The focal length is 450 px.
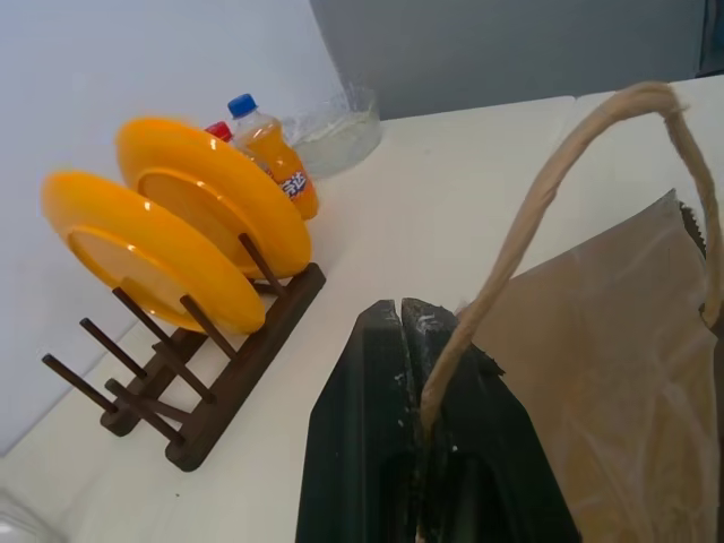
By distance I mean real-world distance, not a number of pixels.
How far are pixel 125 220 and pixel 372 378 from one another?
0.260 metres

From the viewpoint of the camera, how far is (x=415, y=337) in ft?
0.241

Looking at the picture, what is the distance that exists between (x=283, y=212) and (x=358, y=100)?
14.72 inches

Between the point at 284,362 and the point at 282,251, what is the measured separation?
0.092 meters

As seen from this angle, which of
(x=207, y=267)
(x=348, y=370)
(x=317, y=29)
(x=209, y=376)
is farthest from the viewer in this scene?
(x=317, y=29)

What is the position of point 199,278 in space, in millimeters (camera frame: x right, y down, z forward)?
(-110, 4, 302)

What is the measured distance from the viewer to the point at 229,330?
0.367 metres

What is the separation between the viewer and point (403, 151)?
1.888 ft

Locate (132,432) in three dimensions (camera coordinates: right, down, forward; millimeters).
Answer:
(-196, 137, 377)

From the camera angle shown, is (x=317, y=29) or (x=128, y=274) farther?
(x=317, y=29)

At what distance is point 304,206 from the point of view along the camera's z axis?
51.3 cm

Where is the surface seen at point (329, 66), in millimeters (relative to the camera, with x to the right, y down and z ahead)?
(-54, -339, 727)

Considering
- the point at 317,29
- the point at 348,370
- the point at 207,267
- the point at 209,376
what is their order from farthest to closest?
the point at 317,29 → the point at 209,376 → the point at 207,267 → the point at 348,370

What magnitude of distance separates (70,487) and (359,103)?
0.559m

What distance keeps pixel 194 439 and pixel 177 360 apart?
0.194ft

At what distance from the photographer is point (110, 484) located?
13.51 inches

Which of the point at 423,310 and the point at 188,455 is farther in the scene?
the point at 188,455

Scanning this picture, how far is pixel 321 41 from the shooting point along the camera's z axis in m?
0.708

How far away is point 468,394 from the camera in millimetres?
64

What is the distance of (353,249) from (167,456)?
9.49 inches

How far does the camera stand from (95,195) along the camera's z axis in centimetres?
26.9

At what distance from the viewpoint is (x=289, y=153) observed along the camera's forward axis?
485 mm

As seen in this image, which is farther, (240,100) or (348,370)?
(240,100)
